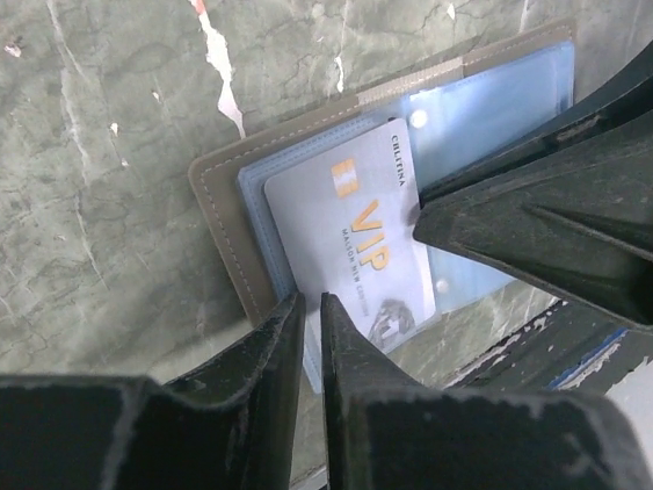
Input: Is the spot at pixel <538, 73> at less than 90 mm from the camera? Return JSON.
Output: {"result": false}
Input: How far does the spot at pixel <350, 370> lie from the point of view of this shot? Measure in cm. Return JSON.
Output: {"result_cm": 8.2}
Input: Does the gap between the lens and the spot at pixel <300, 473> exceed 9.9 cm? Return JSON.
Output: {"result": true}
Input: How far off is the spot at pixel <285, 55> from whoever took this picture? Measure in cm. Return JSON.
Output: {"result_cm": 13.1}
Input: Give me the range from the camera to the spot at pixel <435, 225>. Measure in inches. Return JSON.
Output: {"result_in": 6.1}
